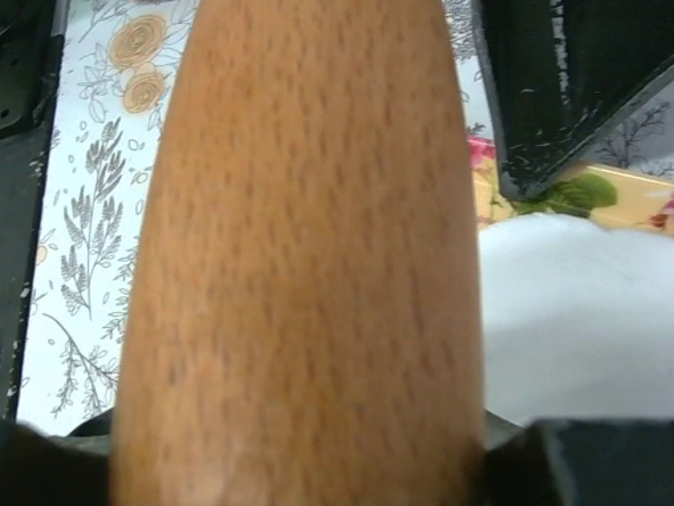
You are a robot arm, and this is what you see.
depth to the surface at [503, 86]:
18.2 centimetres
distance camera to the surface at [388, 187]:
5.4 centimetres
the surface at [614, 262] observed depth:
18.7 centimetres
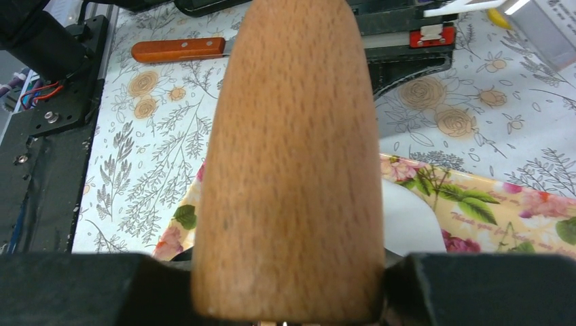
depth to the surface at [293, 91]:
5.6 centimetres
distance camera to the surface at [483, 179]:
19.7 centimetres
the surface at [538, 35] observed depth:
12.9 centimetres
